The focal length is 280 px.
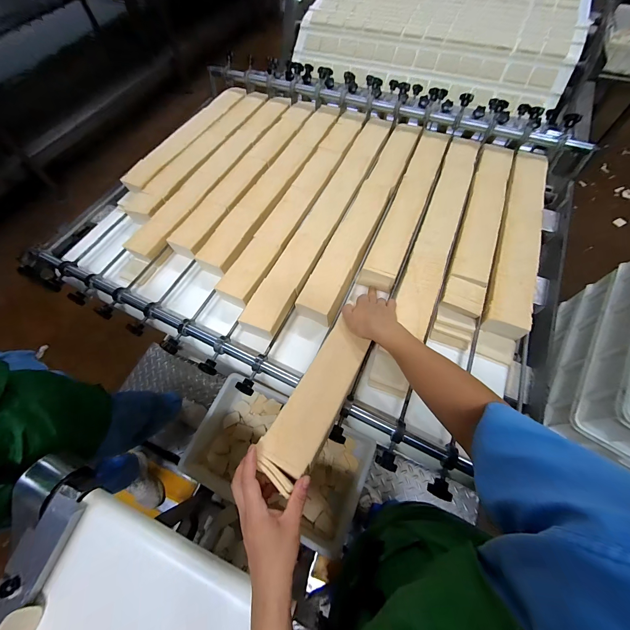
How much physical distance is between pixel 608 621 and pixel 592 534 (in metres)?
0.039

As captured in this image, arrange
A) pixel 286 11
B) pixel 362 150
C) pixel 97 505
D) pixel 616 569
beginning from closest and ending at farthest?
pixel 616 569 < pixel 97 505 < pixel 362 150 < pixel 286 11

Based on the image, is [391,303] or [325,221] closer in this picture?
[391,303]

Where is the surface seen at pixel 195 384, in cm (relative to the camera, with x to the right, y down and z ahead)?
(-61.7, 35.8, 142.3)

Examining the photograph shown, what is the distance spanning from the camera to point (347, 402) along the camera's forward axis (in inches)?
19.25

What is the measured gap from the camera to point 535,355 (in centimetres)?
55.9

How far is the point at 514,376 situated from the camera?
0.540 meters

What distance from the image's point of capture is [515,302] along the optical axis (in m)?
0.550

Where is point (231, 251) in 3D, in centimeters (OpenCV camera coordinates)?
(-20.0, -15.3, 66.3)

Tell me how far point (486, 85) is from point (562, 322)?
3.148 ft

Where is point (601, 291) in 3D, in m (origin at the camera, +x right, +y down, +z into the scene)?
(1.020, -0.082, 0.983)

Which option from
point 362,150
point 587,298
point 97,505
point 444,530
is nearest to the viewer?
point 444,530

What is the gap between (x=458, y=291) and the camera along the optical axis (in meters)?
0.571

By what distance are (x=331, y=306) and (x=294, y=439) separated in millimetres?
274

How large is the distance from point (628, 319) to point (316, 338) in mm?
927

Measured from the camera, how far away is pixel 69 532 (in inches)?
19.39

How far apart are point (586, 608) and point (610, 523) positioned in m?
0.049

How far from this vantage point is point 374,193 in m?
0.723

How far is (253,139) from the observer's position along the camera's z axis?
860mm

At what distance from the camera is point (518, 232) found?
627mm

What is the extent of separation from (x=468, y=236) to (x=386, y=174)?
280mm

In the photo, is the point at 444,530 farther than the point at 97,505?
No
